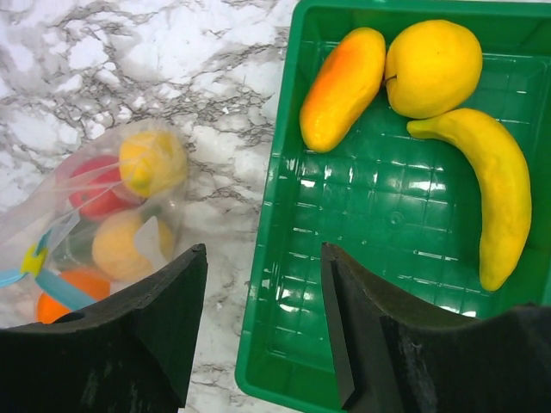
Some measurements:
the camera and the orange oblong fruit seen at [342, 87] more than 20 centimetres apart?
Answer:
Yes.
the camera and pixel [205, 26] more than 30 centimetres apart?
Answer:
Yes.
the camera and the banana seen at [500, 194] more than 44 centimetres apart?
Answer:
No.
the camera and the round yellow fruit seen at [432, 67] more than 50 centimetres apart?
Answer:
No.
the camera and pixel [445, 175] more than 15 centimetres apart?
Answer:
Yes.
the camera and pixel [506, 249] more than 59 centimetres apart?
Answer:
No.
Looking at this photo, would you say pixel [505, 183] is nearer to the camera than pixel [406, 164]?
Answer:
Yes.
